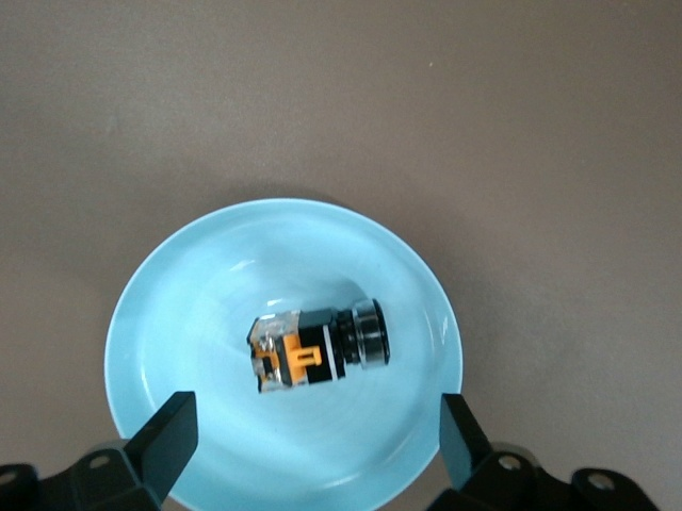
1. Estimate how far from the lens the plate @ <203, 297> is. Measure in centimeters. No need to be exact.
22 centimeters.
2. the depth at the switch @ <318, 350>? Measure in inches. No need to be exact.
8 inches.
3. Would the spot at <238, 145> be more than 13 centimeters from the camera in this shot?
Yes.
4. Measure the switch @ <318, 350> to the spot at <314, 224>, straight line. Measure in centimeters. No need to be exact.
6 centimeters.
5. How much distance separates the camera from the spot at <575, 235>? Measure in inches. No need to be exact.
9 inches.
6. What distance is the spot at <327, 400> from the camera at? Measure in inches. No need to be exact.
9 inches.
